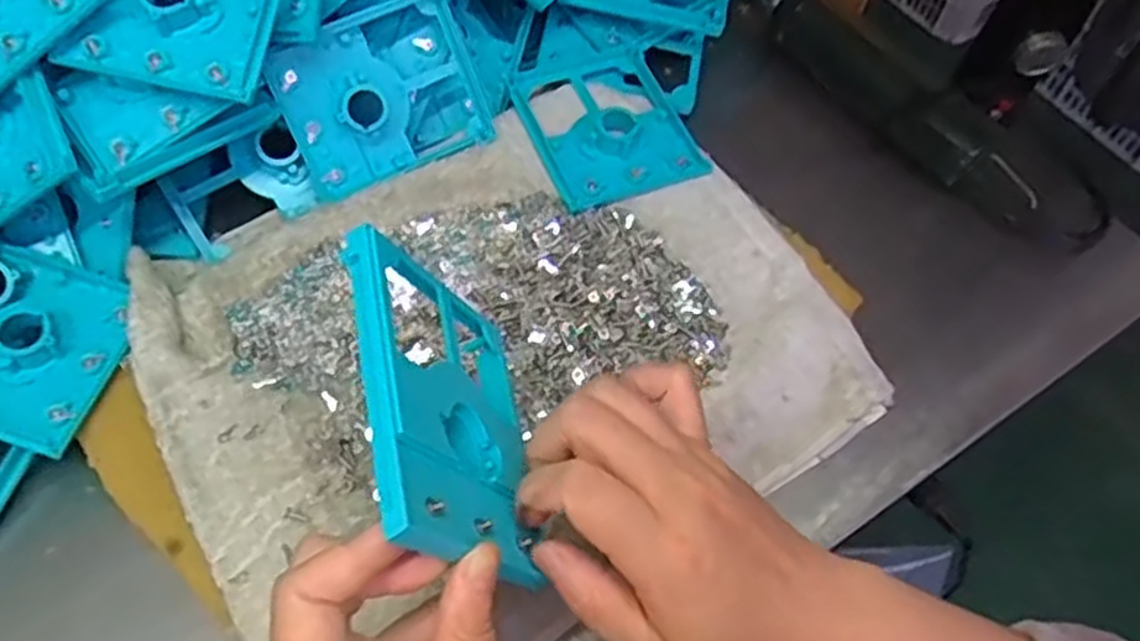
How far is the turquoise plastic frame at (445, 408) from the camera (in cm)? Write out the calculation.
Edge pixels: (356, 228), (540, 586)
True size ≈ 14.4 cm
Size in pixels = √((540 − 356)² + (586 − 228)²) = 403 px
Focal length ≈ 870 px
Distance from the camera = focal length × true size ÷ size in pixels = 870 × 14.4 ÷ 403 = 31.1 cm
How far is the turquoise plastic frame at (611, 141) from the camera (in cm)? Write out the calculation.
Edge pixels: (509, 80), (712, 170)
True size ≈ 14.4 cm
Size in pixels = √((712 − 509)² + (170 − 80)²) = 222 px
Distance from the camera = focal length × true size ÷ size in pixels = 870 × 14.4 ÷ 222 = 56.4 cm
